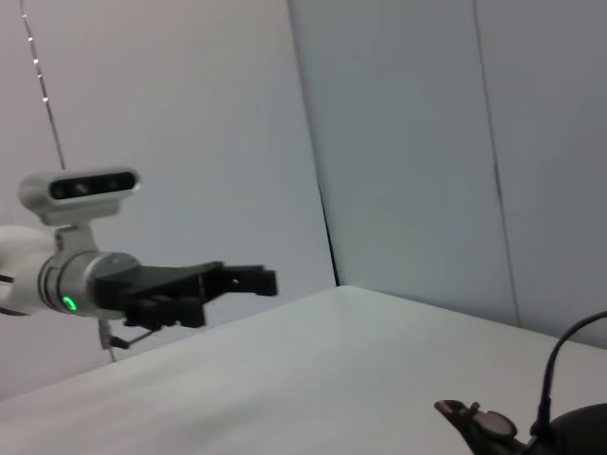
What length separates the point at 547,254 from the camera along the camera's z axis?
0.662m

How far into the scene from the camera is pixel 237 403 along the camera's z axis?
2.127 feet

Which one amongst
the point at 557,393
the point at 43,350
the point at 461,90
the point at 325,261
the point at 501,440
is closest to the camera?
the point at 501,440

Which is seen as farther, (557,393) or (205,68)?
(205,68)

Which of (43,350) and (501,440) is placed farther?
(43,350)

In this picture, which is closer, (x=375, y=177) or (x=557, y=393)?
(x=557, y=393)

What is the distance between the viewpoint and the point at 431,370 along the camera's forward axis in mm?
640

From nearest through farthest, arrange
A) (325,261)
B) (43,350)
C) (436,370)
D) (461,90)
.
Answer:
1. (436,370)
2. (461,90)
3. (43,350)
4. (325,261)

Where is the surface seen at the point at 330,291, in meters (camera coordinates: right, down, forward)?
(0.037, 0.113, 1.031)

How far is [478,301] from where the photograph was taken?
2.548ft

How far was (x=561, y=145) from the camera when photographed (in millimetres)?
609

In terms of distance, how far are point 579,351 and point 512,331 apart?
9.3cm

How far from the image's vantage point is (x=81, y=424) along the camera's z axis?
26.46 inches

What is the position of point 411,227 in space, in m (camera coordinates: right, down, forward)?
(0.150, -0.003, 0.853)

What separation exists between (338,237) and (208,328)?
0.278 meters

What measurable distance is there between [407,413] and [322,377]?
0.467ft

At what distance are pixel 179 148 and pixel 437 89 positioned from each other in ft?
1.306

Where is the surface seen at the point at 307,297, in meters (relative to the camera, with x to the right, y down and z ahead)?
(-0.004, 0.122, 1.023)

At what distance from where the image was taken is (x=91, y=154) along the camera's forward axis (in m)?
0.826

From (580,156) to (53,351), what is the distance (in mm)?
724

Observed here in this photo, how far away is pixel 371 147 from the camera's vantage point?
0.880 metres

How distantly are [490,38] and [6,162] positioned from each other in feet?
2.080

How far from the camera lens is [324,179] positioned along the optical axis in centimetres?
101.4
